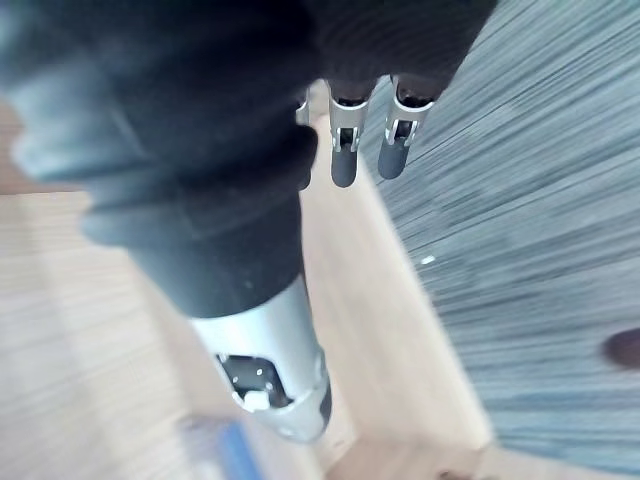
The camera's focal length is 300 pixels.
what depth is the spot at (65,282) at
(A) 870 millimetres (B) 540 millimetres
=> B
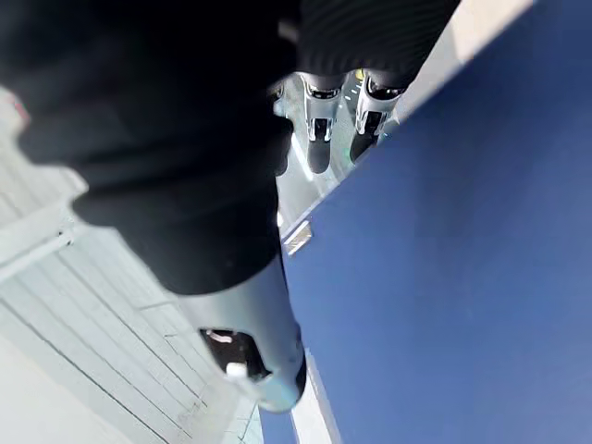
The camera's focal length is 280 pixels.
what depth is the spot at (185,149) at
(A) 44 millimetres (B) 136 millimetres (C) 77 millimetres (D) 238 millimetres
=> A
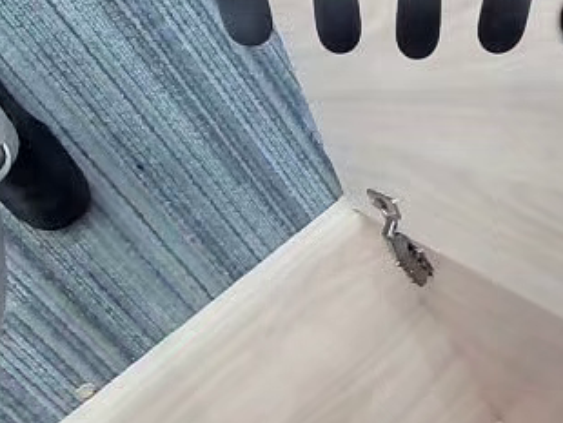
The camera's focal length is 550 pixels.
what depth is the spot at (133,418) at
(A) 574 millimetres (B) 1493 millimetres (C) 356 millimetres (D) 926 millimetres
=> A
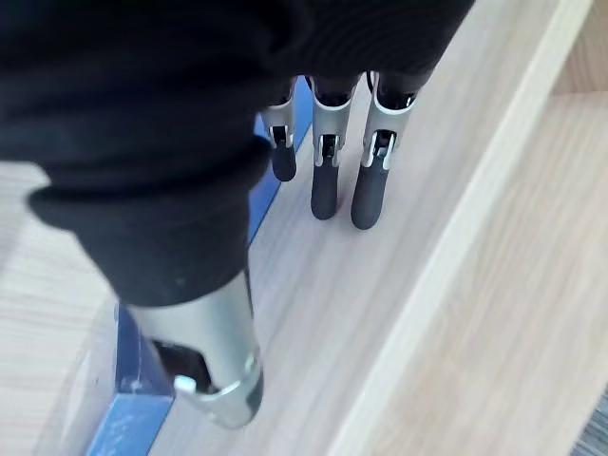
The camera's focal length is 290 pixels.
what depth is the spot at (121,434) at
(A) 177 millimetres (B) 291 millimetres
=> A
